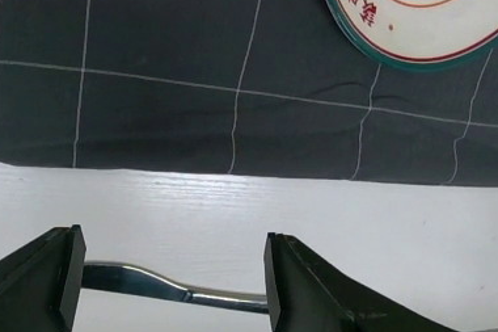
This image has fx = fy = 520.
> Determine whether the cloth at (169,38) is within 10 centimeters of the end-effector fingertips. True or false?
False
